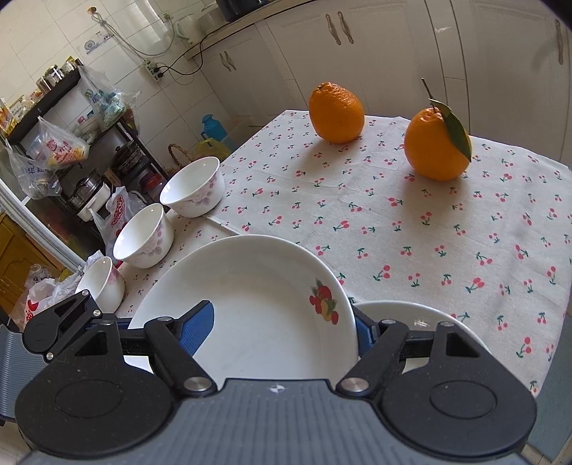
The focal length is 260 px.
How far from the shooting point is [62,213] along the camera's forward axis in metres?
1.143

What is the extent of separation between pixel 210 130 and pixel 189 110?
267 millimetres

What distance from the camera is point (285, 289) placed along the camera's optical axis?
15.7 centimetres

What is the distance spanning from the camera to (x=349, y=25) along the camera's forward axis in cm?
70.7

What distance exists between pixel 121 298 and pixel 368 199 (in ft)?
1.240

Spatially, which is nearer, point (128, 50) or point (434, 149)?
point (434, 149)

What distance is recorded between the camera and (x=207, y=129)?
1.623 meters

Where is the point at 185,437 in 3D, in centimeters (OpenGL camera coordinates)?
(-1.7, -3.7, -3.9)

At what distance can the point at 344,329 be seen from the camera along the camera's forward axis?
0.113 metres

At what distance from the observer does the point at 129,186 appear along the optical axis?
1.380 m

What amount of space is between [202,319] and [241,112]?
1.896 meters

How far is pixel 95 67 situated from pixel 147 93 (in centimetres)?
43.7

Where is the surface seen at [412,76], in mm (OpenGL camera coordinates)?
(487, 608, -722)

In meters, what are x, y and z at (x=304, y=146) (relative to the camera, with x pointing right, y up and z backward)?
(0.044, 0.160, -0.411)

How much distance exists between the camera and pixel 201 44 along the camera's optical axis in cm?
127.0

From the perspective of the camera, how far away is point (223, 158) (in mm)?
1377

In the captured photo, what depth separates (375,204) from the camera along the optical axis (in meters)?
0.277

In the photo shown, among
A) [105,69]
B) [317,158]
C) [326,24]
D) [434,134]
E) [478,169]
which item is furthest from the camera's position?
[105,69]

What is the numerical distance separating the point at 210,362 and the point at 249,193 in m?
0.282

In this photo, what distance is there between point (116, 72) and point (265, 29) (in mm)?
1028

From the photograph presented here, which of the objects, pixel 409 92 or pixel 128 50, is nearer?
pixel 409 92

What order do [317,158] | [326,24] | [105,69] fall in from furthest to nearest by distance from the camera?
[105,69] → [326,24] → [317,158]

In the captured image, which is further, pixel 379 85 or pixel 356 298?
pixel 379 85
